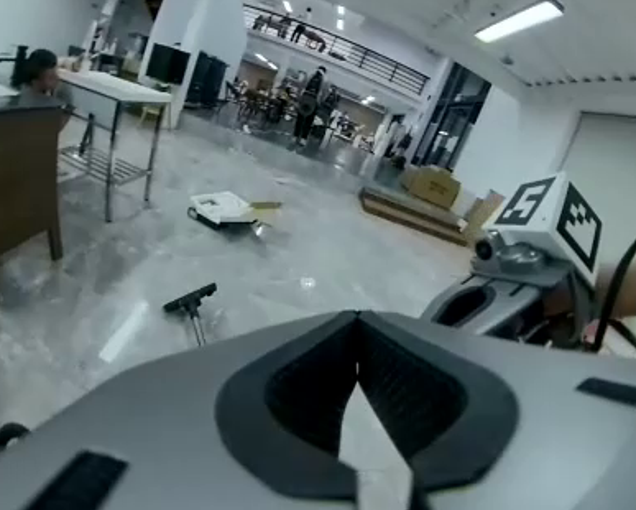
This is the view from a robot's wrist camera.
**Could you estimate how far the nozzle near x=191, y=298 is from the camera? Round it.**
4 feet

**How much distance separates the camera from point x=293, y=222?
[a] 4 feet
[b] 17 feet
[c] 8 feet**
[c] 8 feet

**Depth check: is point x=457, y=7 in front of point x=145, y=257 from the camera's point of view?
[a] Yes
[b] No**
[b] No

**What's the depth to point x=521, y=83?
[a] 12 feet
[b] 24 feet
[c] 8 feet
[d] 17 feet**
[c] 8 feet

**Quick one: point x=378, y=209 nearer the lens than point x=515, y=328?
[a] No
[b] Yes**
[a] No

